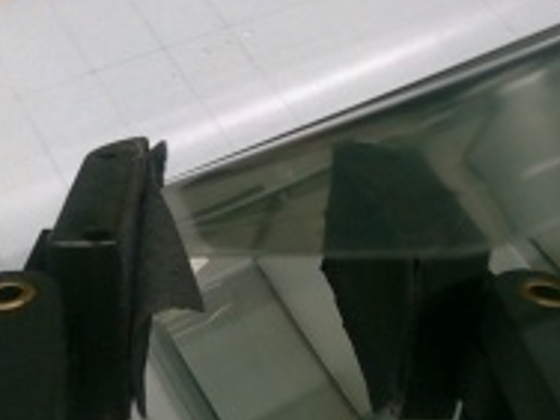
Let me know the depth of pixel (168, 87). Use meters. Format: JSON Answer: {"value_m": 0.247}
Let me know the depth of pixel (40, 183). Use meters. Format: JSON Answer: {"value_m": 0.213}
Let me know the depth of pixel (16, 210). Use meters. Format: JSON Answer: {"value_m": 0.206}
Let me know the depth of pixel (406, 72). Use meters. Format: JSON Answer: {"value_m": 0.281}
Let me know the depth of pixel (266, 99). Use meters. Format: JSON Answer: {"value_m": 0.255}
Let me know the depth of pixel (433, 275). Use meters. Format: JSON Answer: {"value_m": 0.087}
